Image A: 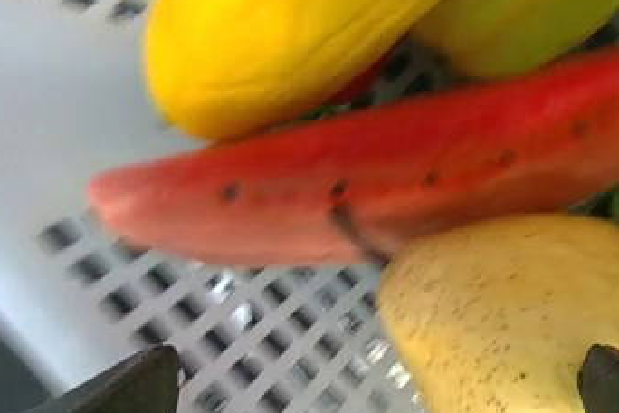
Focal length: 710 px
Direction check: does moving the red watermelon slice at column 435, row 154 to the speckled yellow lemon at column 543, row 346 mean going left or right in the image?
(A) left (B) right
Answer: (B)
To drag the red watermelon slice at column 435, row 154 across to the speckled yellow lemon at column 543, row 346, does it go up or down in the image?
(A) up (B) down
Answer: (B)
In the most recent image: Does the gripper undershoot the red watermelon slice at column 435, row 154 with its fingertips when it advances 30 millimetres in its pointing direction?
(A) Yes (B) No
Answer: (A)
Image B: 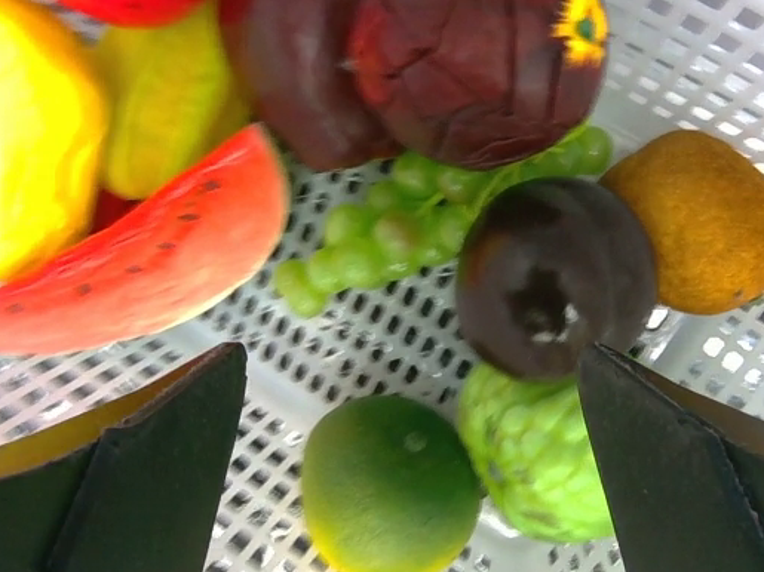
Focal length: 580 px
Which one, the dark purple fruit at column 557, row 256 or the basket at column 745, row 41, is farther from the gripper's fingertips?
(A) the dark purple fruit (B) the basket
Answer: (B)
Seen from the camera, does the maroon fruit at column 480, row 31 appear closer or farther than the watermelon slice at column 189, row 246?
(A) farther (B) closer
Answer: (B)
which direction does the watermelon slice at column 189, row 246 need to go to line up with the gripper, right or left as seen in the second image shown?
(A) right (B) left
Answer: (A)
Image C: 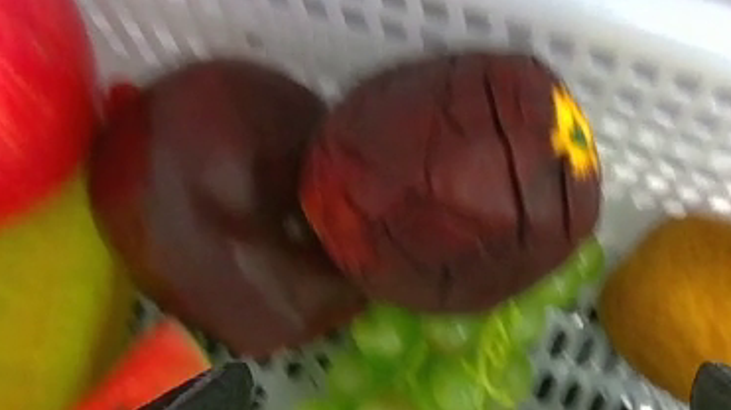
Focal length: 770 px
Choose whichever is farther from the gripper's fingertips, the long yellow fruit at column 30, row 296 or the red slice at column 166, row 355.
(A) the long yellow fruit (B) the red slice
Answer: (A)
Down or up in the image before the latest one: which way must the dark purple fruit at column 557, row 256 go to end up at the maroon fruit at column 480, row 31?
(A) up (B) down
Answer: (A)
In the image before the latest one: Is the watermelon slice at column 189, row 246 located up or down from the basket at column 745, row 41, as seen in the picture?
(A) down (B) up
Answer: (A)
